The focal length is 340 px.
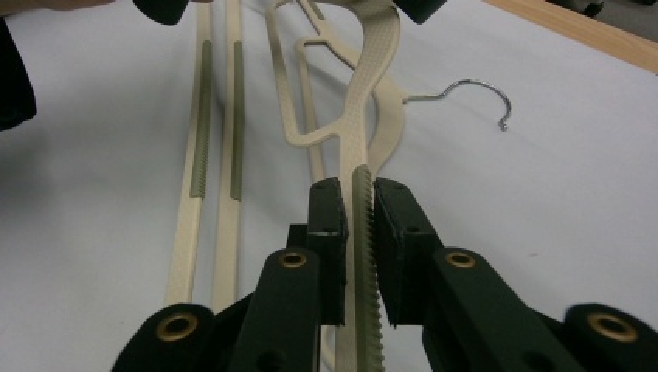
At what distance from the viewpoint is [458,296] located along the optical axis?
59 mm

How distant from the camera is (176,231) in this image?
18.3 cm

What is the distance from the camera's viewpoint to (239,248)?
180 millimetres

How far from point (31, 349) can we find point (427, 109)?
259 millimetres

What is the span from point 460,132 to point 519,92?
7.1cm

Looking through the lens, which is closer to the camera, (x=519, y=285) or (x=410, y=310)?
(x=410, y=310)

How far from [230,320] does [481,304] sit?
0.045 metres

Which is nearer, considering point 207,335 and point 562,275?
point 207,335

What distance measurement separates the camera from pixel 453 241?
0.615 ft

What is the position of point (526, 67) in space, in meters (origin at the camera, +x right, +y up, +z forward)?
(0.164, 0.098, 0.274)

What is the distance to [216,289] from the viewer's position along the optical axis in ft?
0.547

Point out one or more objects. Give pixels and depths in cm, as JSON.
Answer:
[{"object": "metal hook", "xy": [470, 81], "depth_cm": 26.1}, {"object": "white desk", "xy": [561, 192], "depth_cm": 20.8}]

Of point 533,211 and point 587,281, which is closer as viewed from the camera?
point 587,281

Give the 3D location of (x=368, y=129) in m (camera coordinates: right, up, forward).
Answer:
(0.028, 0.039, 0.230)

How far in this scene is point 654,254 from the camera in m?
0.187

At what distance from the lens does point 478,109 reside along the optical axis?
246 millimetres

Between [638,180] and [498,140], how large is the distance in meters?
0.089

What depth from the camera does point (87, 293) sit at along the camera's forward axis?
0.163 metres
